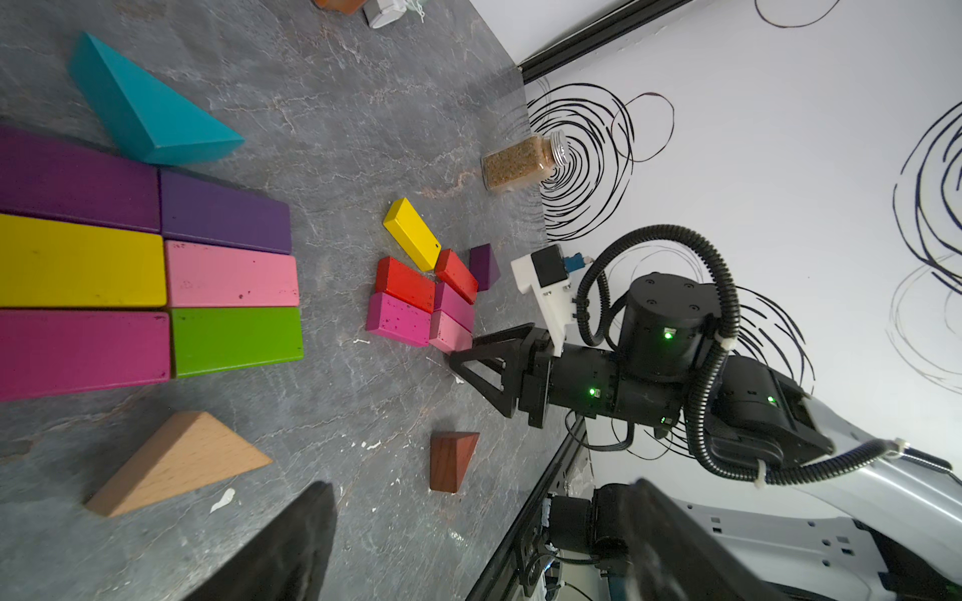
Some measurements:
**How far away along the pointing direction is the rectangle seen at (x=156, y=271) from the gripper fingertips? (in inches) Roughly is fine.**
Around 3 inches.

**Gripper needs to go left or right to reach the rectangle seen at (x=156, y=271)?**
Left.

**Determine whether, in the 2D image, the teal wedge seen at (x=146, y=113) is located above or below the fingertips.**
Above.

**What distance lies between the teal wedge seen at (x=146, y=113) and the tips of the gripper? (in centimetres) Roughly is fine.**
Around 19 centimetres.

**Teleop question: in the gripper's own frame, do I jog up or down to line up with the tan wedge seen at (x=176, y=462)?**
Down.

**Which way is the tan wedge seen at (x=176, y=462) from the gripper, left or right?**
Left.

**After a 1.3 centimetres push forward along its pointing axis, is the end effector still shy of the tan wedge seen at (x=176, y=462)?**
Yes.

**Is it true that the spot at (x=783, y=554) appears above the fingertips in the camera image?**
No.

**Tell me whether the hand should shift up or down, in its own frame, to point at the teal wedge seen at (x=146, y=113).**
Up.

